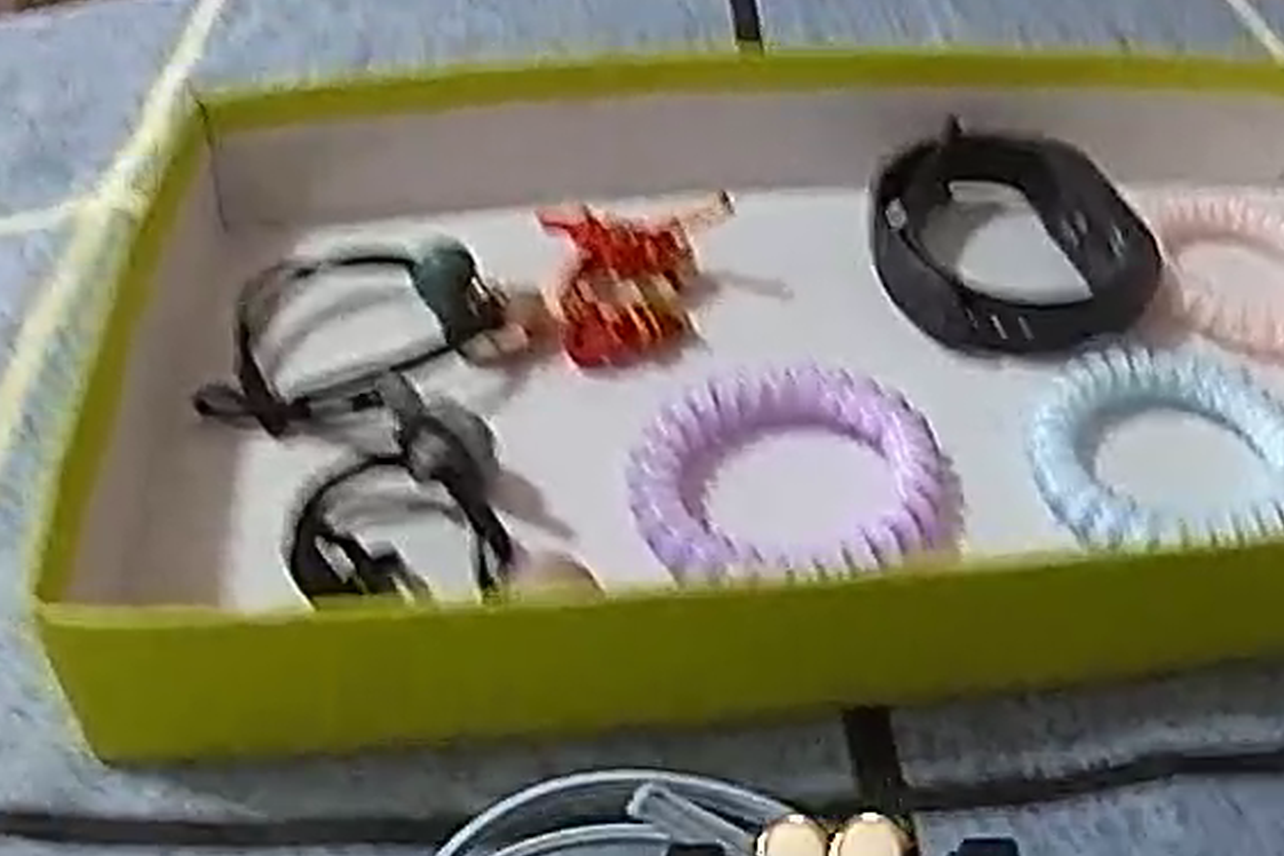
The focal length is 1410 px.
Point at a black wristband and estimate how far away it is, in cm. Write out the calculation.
Location: (1088, 223)
Endpoints: (870, 225), (1162, 268)
Span in the image = √((1162 - 870)² + (268 - 225)²) = 295 px
Physical span ≈ 5.9 cm
Distance from the camera = focal length × physical span / span in the image = 1410 × 5.9 / 295 = 28.2 cm
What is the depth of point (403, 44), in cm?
34.8
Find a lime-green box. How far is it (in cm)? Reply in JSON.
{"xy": [161, 678], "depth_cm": 17.6}
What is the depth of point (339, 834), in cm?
18.5
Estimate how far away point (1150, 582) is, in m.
0.199
